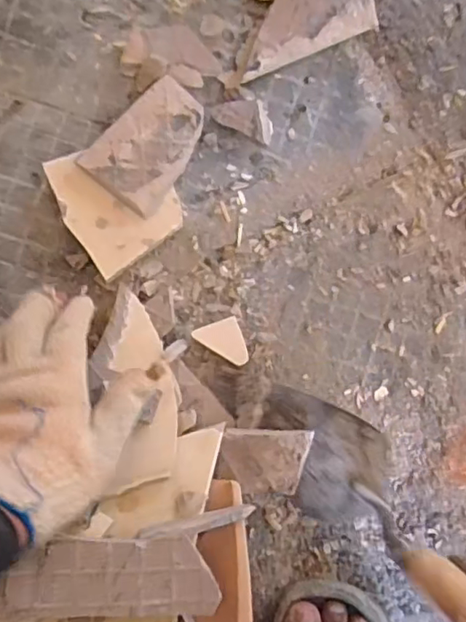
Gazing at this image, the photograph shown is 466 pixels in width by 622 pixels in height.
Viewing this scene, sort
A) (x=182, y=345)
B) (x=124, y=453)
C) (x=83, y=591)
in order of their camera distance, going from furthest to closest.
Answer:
(x=182, y=345), (x=124, y=453), (x=83, y=591)

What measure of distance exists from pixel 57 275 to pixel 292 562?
312 mm

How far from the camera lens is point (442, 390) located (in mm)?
497

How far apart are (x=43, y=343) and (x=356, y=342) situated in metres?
0.257

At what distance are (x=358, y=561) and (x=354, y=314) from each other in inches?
8.32

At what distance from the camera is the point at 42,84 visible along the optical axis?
0.503 metres

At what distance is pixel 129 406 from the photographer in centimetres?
37.7

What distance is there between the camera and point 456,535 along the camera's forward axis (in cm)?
48.1

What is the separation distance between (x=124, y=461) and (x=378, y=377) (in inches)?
8.85

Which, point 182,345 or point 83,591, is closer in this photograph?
point 83,591

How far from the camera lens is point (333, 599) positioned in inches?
17.61

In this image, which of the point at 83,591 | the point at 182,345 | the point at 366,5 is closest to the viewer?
the point at 83,591

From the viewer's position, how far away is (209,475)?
0.440 meters

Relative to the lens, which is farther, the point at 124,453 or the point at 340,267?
the point at 340,267

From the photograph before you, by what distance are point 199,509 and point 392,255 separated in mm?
269

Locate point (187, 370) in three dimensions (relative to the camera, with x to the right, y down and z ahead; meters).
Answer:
(-0.038, 0.050, 0.473)

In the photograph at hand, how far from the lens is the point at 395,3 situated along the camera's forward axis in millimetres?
532

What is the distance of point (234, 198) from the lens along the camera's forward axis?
50.2cm

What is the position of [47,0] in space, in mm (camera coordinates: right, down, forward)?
(-157, -261, 513)

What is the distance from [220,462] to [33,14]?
1.338ft

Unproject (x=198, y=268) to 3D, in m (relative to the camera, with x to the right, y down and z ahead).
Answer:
(-0.029, -0.035, 0.493)

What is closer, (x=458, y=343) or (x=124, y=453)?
(x=124, y=453)

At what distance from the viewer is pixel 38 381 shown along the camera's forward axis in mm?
357
